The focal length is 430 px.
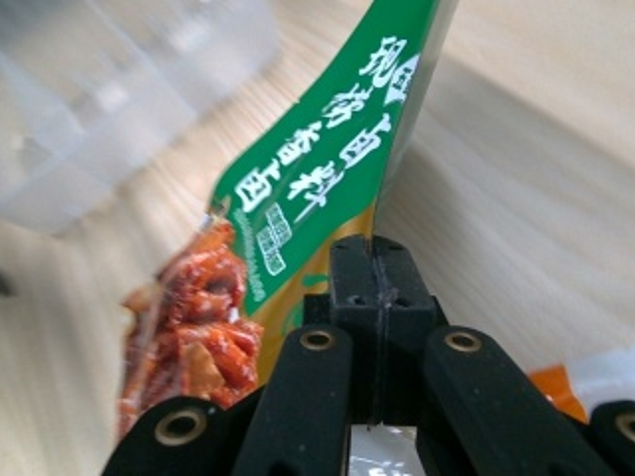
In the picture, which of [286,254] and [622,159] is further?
[622,159]

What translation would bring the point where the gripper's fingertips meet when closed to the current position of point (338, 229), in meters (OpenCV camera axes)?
(-0.003, -0.009, 0.030)

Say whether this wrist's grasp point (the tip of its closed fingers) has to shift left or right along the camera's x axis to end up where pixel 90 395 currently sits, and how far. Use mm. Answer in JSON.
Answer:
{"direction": "left", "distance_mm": 133}

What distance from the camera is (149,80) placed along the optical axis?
0.253 m

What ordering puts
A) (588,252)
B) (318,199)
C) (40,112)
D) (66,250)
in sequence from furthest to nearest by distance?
(40,112) > (66,250) > (588,252) > (318,199)

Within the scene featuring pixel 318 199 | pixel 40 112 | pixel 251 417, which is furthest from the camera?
pixel 40 112

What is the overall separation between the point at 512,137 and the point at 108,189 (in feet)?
0.826

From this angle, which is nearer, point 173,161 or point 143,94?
point 143,94

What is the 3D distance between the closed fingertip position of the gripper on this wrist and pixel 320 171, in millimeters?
64

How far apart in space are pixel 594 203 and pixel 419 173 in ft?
0.270

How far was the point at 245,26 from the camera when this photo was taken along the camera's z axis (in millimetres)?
268

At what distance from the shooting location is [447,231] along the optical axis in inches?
8.31

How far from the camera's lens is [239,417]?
62 millimetres

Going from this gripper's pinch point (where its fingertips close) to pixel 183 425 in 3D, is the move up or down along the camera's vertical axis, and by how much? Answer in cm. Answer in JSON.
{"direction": "down", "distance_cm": 1.9}

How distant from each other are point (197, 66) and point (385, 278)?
0.230 m

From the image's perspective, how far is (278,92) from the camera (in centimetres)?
29.3

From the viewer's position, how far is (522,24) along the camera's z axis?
25.4cm

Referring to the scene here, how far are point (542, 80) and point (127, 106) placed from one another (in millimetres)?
236

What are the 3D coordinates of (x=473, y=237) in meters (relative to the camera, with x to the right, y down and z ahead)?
(0.075, 0.000, 0.206)

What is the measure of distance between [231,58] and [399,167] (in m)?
0.135

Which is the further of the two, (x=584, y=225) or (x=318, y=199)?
(x=584, y=225)

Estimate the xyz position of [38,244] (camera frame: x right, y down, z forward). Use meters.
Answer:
(-0.194, 0.005, 0.301)

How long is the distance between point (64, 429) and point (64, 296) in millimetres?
81

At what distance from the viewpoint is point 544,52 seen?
0.787ft

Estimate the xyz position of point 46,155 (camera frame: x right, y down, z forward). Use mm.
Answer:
(-215, -65, 342)

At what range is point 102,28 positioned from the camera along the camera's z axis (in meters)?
0.340

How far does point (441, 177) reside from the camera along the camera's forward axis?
0.738ft
